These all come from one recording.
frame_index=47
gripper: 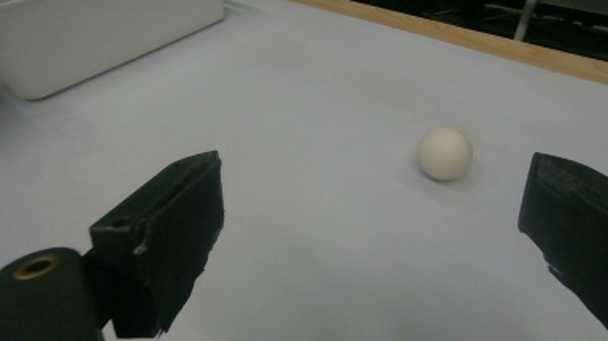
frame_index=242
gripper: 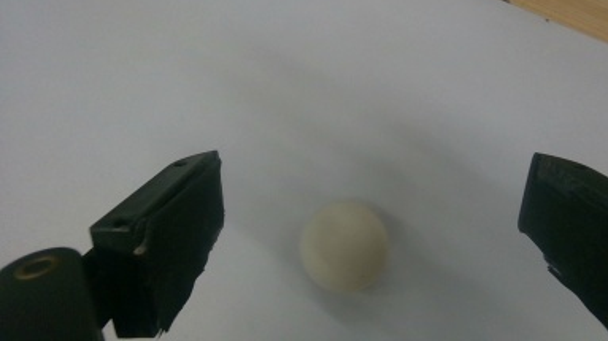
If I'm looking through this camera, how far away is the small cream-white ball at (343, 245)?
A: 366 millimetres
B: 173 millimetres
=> B
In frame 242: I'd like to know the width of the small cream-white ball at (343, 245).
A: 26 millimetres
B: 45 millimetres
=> B
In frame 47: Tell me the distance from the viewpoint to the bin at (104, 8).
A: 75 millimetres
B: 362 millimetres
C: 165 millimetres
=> B
